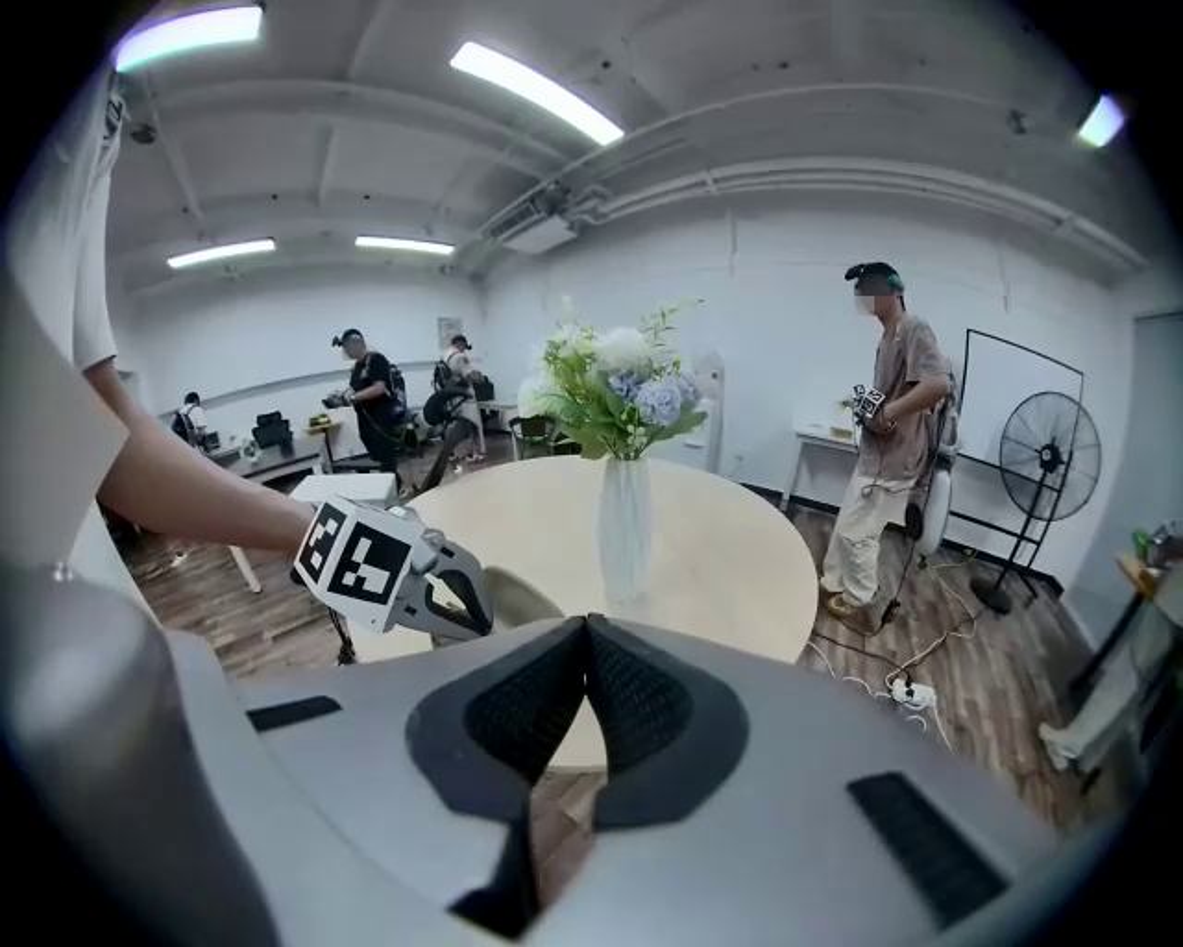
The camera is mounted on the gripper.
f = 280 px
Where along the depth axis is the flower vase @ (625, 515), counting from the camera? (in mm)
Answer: About 328 millimeters.
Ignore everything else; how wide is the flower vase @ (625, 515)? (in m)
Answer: Around 0.063 meters, I'd say.
